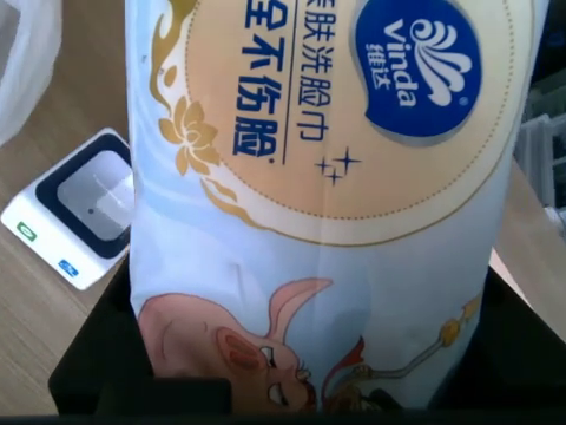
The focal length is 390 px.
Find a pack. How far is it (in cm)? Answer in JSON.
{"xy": [328, 202], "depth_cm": 6.3}
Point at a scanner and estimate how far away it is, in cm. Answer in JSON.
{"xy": [87, 213], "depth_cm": 31.8}
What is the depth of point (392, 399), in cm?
7.4
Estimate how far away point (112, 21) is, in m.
0.470
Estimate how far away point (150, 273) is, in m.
0.072
